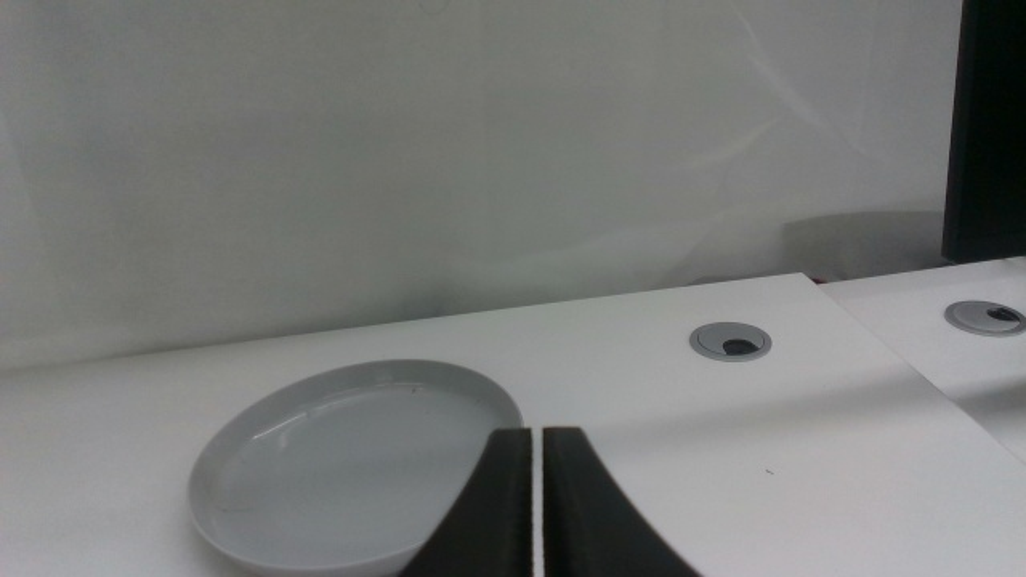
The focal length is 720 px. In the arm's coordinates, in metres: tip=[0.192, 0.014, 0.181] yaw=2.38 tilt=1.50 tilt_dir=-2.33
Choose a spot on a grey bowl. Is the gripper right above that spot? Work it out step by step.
Grey bowl: pixel (347, 462)
Going straight down, the gripper lands: below the image
Error right in the image: about -0.110 m
Error up in the image: about 0.253 m
Image right, in the arm's axes = (cos(yaw), sin(yaw)) = (cos(2.38), sin(2.38)) = (-0.724, 0.690)
Image up, in the arm's axes = (-sin(yaw), cos(yaw)) = (-0.690, -0.724)
Move = error right * image right + error up * image up = -0.110 * (-0.724, 0.690) + 0.253 * (-0.690, -0.724) = (-0.095, -0.259) m
New position = tip + move = (0.192, 0.014) + (-0.095, -0.259) = (0.097, -0.245) m
Distance to move = sqrt((-0.095)^2 + (-0.259)^2) = 0.276 m
Lined up (within 0.02 m)? 0.276 >= 0.02, so no
